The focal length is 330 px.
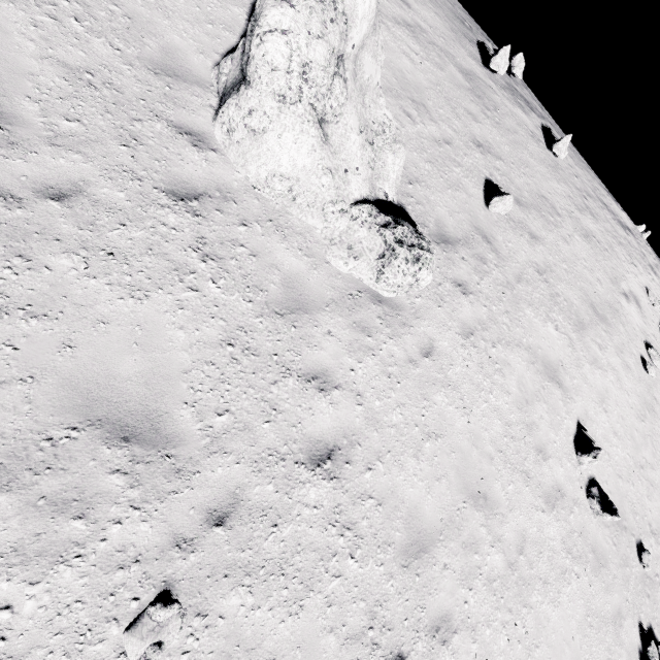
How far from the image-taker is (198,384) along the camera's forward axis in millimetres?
4004

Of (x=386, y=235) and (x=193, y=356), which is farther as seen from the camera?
(x=386, y=235)

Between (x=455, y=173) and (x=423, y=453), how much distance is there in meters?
7.02

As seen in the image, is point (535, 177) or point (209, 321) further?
point (535, 177)

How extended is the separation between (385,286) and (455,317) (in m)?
2.09

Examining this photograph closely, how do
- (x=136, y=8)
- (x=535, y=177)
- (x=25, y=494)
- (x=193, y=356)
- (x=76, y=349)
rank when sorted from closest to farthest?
1. (x=25, y=494)
2. (x=76, y=349)
3. (x=193, y=356)
4. (x=136, y=8)
5. (x=535, y=177)

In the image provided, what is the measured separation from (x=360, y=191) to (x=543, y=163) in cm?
972

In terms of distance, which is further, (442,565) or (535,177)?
(535,177)

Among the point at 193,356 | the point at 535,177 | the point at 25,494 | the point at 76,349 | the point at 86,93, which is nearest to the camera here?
the point at 25,494

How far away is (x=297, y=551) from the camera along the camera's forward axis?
407 cm

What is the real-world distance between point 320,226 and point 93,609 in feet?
18.0

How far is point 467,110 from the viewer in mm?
9852

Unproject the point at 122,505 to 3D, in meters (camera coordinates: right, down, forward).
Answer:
(-2.08, 1.76, 3.30)

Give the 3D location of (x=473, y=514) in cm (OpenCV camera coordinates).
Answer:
(255, 327, 586)

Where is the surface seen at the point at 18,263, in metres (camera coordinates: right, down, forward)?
(-3.23, -0.69, 3.41)

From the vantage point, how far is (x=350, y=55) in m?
5.22

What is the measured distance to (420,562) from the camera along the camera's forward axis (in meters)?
5.01

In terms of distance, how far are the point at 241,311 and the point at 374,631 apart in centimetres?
460

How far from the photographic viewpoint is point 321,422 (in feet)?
15.6

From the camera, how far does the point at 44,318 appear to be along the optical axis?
11.1ft

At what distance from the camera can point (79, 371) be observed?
342 centimetres

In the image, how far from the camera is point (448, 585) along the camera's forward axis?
519 centimetres

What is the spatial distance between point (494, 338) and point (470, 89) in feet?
27.6
